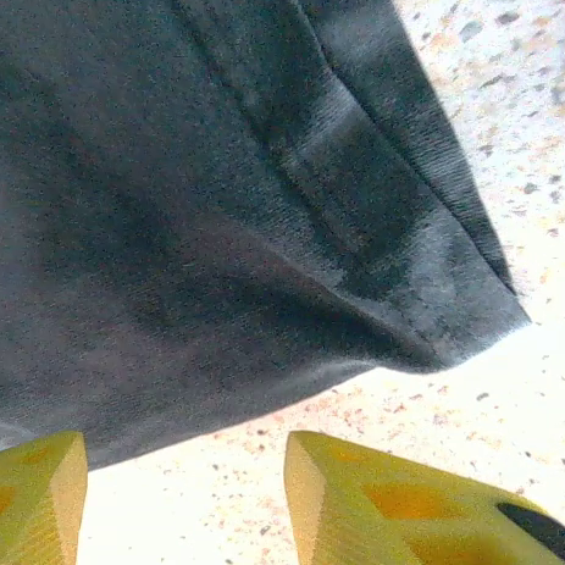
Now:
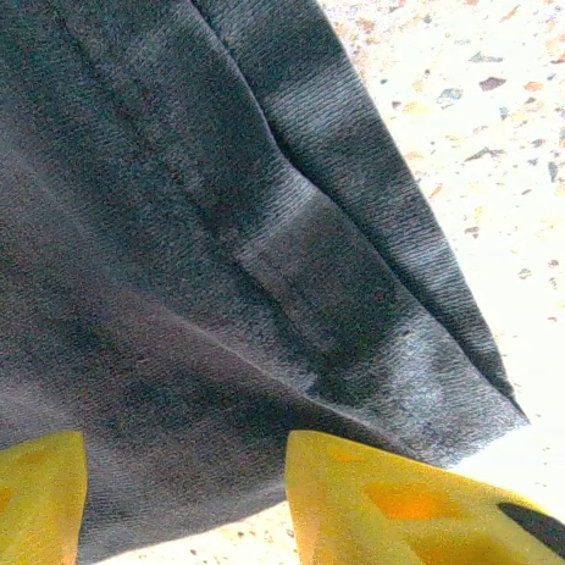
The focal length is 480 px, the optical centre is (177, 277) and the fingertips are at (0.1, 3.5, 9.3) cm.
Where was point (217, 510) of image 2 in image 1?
[249, 398]
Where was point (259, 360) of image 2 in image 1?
[296, 254]
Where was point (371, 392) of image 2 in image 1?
[393, 283]
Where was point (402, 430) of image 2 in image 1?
[418, 321]
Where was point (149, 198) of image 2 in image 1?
[212, 112]
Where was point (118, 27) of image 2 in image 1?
out of view
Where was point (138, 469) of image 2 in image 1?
[181, 357]
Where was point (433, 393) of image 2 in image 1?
[447, 288]
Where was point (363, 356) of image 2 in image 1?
[387, 250]
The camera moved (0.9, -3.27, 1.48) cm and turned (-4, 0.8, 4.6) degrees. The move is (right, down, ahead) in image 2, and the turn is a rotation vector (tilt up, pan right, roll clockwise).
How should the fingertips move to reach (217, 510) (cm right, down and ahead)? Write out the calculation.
Match in image 1: (249, 398)
Lens distortion: small
Corrected for the turn = (249, 398) rotated by (4, -0.8, -4.6) degrees = (249, 357)
Shift in y = 357 - 510 = -153 px
Pixels from centre = 357 - 277 = 80 px
Depth = (focal length · move down - pixels from centre · move ahead) / shift = (480 · (-3.27) - 80 · 1.48) / (-153) = (-1569.6 - 118.4) / (-153) = -1688 / (-153) = 11.0 cm
Right of the camera = (x - centre x) · depth / focal length = (217 - 177) · 11.0 / 480 = 0.9 cm
Down from the camera = (y - centre y) · depth / focal length = (510 - 277) · 11.0 / 480 = 5.3 cm
Offset = (right, down, depth) - fingertips = (0.9, 5.3, 11.0) - (0.1, 3.5, 9.3) = (0.8, 1.8, 1.7) cm
Would closing now pinch that exact spot? no
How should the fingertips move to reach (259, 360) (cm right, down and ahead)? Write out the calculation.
Match in image 1: (296, 254)
Lens distortion: small
Corrected for the turn = (296, 254) rotated by (4, -0.8, -4.6) degrees = (286, 211)
Shift in y = 211 - 360 = -149 px
Pixels from centre = 211 - 277 = -66 px
Depth = (focal length · move down - pixels from centre · move ahead) / shift = (480 · (-3.27) - (-66) · 1.48) / (-149) = (-1569.6 - (-97.68)) / (-149) = -1471.92 / (-149) = 9.9 cm
Right of the camera = (x - centre x) · depth / focal length = (259 - 177) · 9.9 / 480 = 1.7 cm
Down from the camera = (y - centre y) · depth / focal length = (360 - 277) · 9.9 / 480 = 1.7 cm
Offset = (right, down, depth) - fingertips = (1.7, 1.7, 9.9) - (0.1, 3.5, 9.3) = (1.6, -1.8, 0.6) cm
Would closing now pinch that exact spot? maybe
